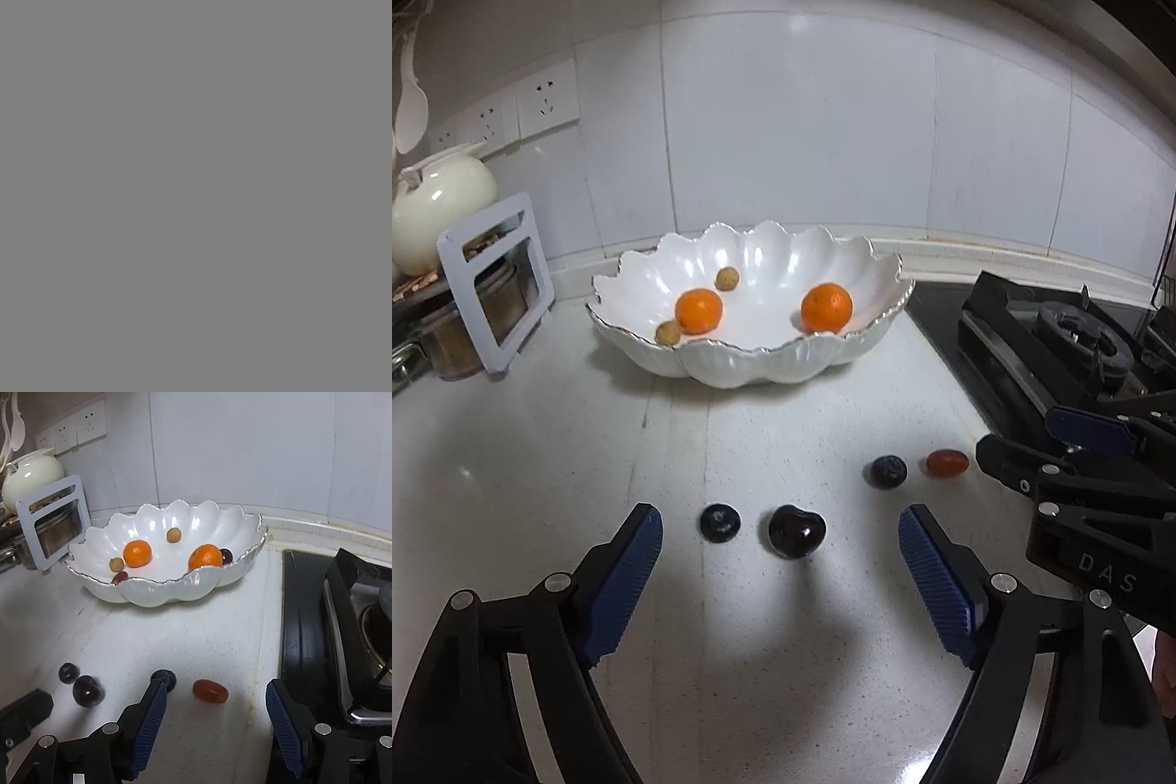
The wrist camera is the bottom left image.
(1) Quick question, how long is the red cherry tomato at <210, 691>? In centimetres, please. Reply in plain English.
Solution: I make the red cherry tomato at <210, 691> about 3.1 cm.
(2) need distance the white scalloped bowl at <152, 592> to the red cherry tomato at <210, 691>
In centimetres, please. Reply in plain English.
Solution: They're about 10.5 cm apart.
